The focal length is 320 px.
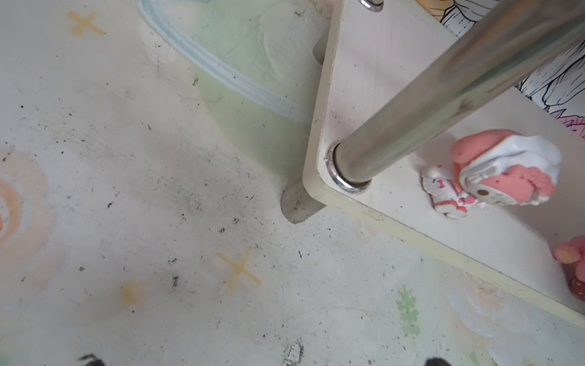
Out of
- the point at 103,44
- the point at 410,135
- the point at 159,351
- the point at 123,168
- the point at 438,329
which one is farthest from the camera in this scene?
the point at 438,329

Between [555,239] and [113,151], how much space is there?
32.9 centimetres

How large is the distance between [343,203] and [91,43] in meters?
0.192

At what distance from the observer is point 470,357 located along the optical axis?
268 millimetres

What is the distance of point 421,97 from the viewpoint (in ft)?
0.442

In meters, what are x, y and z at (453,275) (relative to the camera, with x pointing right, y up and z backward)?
(0.141, -0.077, -0.295)

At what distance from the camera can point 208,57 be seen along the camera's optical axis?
0.254m

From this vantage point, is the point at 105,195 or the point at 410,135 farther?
the point at 105,195

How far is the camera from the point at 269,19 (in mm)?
307

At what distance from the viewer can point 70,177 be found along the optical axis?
17.3cm

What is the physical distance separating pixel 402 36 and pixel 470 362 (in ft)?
0.823

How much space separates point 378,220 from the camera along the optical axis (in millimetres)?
191

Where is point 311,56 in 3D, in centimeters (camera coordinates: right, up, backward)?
(1.7, 11.2, -31.5)

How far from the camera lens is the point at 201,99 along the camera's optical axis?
23.6 cm

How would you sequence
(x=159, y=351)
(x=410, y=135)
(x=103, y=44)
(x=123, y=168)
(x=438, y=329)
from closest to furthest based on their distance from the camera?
(x=410, y=135) < (x=159, y=351) < (x=123, y=168) < (x=103, y=44) < (x=438, y=329)

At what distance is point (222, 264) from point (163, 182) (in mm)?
61

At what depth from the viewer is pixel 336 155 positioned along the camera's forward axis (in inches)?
7.09

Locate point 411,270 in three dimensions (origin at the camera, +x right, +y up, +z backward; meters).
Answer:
(0.097, -0.068, -0.273)

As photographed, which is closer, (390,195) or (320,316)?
(390,195)

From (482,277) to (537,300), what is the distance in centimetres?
5.1

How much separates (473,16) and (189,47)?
444 mm

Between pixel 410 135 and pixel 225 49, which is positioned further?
pixel 225 49

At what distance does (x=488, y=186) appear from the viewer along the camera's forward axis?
0.176 meters
